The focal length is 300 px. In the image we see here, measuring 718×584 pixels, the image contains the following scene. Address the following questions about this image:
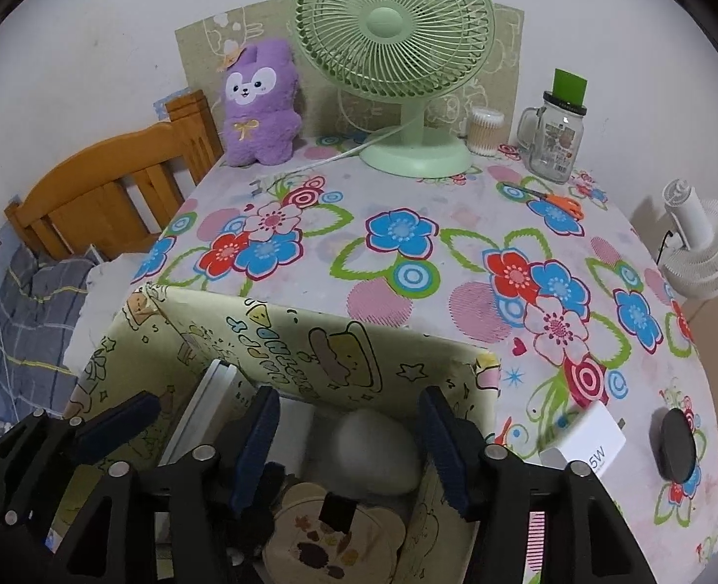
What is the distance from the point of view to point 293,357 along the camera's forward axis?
0.146m

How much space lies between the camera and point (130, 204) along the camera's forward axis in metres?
0.591

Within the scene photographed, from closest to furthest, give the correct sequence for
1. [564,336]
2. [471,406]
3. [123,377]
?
[471,406] → [123,377] → [564,336]

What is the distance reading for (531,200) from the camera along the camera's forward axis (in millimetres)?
356

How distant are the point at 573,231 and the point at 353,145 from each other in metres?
0.364

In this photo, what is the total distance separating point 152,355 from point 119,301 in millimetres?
323

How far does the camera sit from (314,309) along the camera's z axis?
25.2cm

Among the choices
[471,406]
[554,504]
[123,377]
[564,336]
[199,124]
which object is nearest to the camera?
[554,504]

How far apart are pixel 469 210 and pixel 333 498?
325mm

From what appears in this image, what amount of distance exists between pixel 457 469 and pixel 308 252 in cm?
26.0

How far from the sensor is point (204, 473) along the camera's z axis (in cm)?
6.2

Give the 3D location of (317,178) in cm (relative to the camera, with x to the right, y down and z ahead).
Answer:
(-5.7, -16.0, 40.2)

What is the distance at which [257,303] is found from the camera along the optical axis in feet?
0.431

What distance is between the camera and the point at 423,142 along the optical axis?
41.7cm

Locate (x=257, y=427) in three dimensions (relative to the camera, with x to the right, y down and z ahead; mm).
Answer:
(-33, 43, 86)

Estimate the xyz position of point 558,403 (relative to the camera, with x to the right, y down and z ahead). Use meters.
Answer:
(0.154, 0.081, 0.184)

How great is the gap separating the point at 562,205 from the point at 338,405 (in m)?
0.402

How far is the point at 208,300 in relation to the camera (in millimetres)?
137

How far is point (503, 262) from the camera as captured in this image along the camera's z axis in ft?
0.917

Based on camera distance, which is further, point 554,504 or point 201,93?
point 201,93

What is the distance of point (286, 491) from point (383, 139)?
45.5cm

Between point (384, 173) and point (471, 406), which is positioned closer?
point (471, 406)

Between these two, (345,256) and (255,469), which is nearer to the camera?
(255,469)
